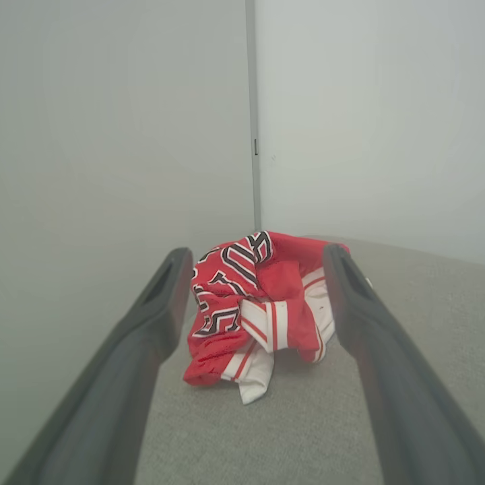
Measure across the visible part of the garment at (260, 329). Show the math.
True size ≈ 15.6 cm
Endpoints: (255, 399), (268, 231)
Size in pixels = sqrt((268 - 255)^2 + (399 - 231)^2) = 169 px
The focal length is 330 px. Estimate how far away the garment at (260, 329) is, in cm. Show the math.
Depth = focal length * true size / size in pixels = 330 * 15.6 / 169 = 30.5 cm
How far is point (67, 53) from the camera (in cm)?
37.1
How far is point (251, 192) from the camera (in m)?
0.78
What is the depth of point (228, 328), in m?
0.30
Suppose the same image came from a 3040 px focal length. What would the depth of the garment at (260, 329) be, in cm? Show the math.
Depth = focal length * true size / size in pixels = 3040 * 15.6 / 169 = 280.6 cm
